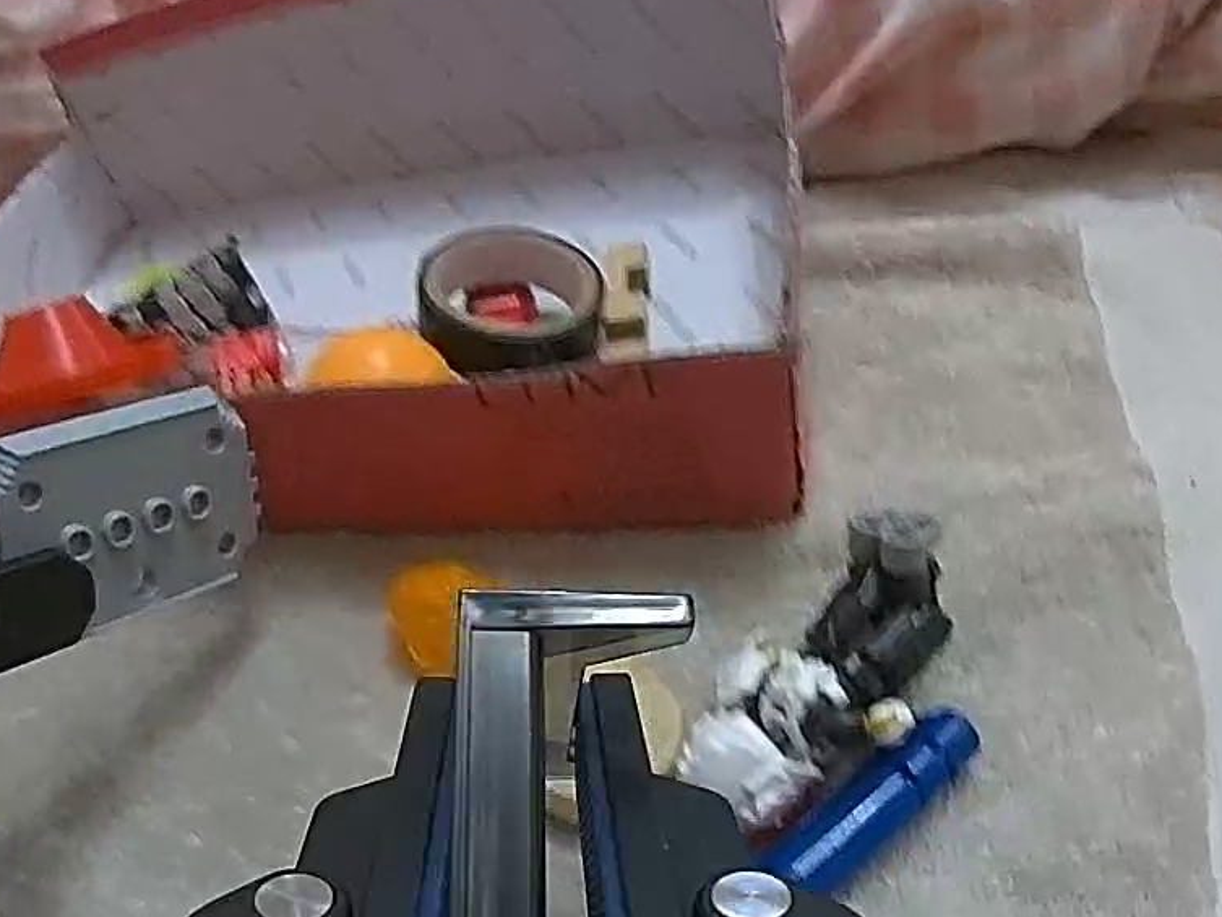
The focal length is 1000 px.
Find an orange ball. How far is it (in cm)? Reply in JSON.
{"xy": [369, 351], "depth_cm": 23.7}
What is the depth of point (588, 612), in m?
0.120
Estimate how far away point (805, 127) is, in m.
0.313
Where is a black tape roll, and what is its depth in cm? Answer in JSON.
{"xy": [487, 255], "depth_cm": 26.2}
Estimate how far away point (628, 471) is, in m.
0.214
